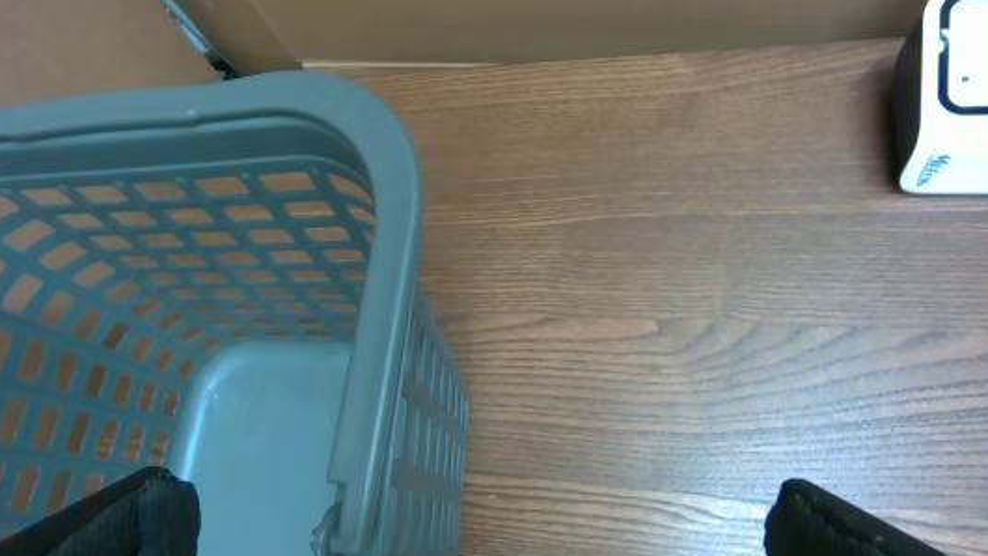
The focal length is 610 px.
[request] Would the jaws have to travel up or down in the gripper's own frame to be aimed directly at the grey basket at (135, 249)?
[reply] down
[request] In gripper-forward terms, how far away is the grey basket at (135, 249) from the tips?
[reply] 26.1 centimetres
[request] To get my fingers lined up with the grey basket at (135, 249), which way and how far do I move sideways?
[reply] 20.2 centimetres to the left
